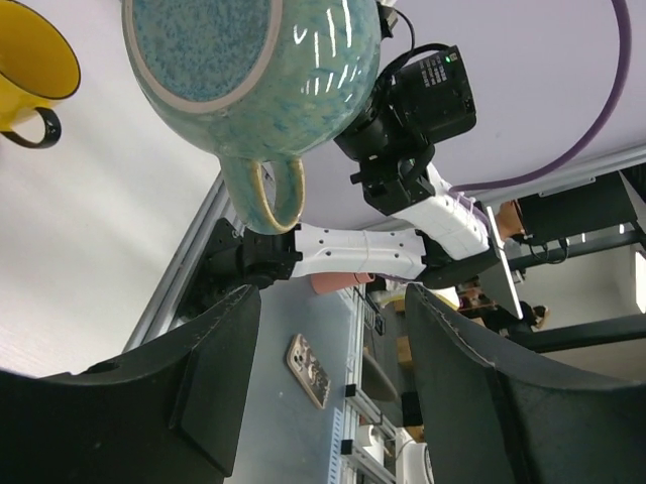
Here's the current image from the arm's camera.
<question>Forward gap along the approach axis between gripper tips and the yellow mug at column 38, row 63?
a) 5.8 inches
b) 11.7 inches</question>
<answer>b)</answer>
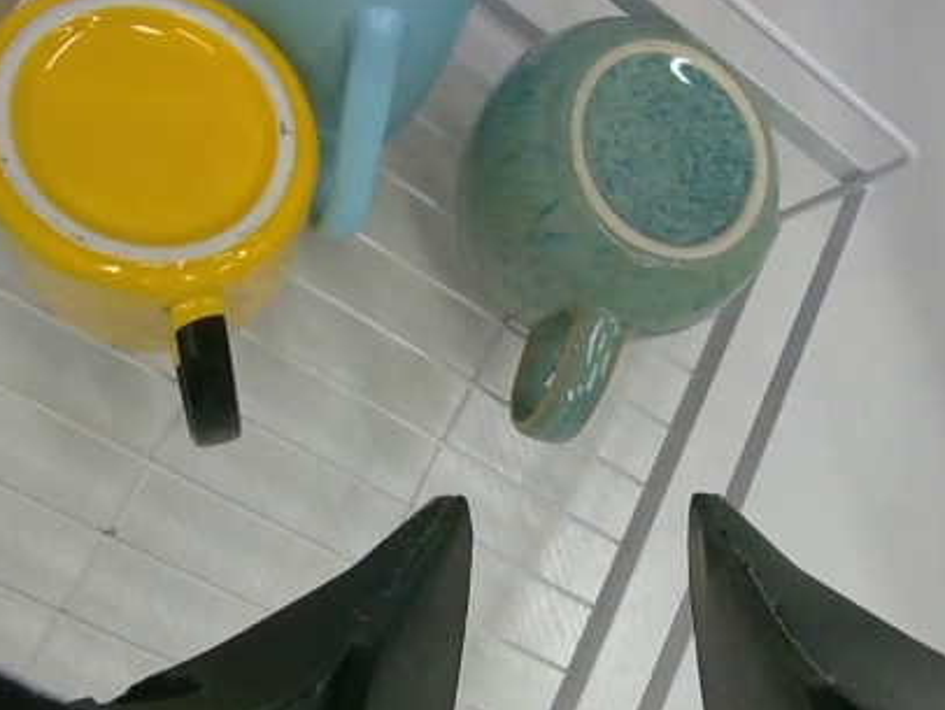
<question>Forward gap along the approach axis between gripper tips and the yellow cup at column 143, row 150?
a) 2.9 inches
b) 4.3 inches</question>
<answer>b)</answer>
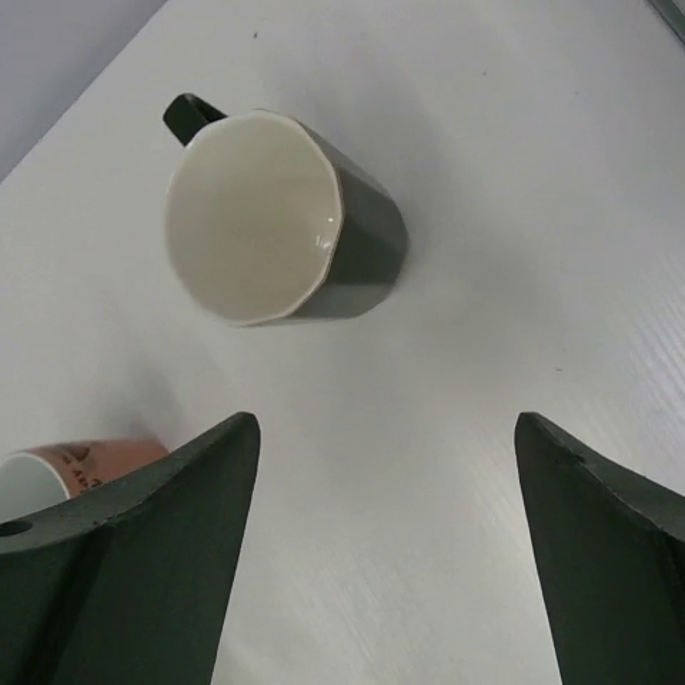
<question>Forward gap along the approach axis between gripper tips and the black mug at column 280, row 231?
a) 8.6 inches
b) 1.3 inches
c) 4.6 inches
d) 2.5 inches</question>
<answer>c)</answer>
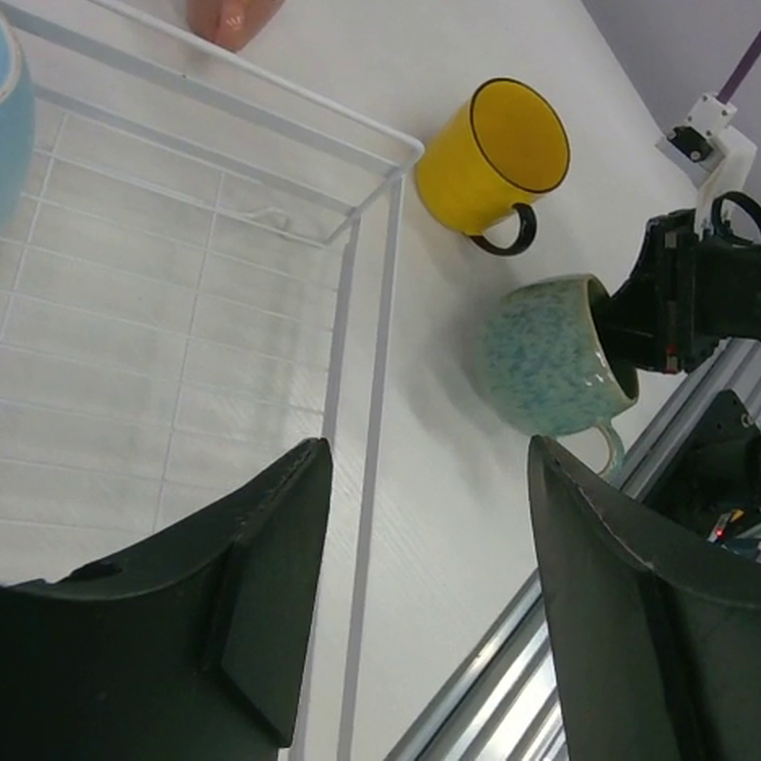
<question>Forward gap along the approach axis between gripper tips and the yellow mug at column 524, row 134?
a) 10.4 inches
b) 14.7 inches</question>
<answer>b)</answer>
